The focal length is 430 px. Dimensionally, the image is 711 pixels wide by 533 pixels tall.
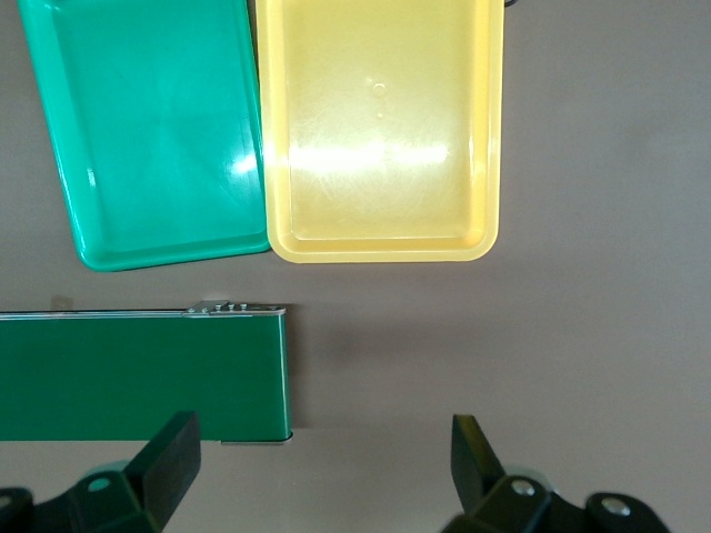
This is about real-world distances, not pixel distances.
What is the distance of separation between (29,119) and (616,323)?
30.06 inches

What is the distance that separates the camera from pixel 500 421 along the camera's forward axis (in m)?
0.554

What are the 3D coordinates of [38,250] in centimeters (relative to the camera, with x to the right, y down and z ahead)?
(-41.1, -2.3, 54.7)

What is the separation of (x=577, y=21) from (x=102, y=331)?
638 millimetres

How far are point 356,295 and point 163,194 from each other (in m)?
0.268

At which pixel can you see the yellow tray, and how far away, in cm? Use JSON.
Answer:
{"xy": [378, 133], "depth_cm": 50.3}

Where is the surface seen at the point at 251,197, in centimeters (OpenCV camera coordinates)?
(-12.9, -8.7, 52.1)

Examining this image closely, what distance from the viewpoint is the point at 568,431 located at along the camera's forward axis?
1.814 feet

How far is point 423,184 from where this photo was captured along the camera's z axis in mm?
510

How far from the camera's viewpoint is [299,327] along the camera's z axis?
54.6cm

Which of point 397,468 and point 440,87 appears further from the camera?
point 397,468

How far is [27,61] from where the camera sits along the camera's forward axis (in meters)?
0.510

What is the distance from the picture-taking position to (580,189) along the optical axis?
19.84 inches

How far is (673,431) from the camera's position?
54.6cm

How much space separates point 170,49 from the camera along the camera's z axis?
49.8cm

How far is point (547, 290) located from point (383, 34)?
358 millimetres

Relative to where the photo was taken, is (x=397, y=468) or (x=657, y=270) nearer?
(x=657, y=270)

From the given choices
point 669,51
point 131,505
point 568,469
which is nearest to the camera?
point 131,505
